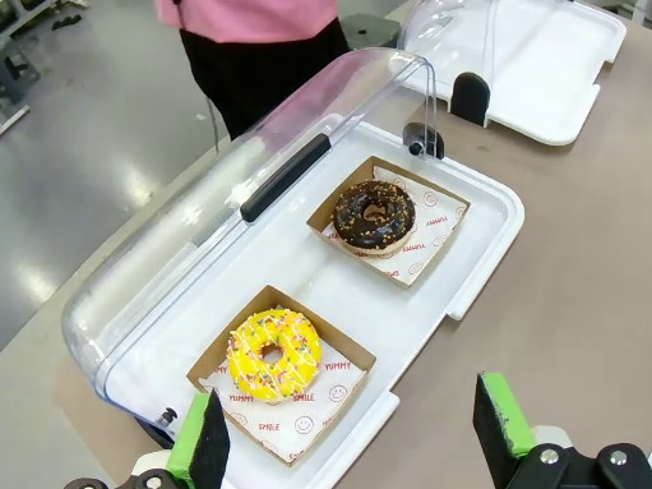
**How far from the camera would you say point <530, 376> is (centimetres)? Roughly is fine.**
42 cm

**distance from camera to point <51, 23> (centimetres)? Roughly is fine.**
316 cm

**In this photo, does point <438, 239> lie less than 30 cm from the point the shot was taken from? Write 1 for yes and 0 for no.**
0

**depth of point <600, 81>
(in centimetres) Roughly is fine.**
65 cm

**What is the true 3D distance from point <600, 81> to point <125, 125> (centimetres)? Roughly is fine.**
210 cm

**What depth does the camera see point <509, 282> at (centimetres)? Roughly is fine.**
48 cm

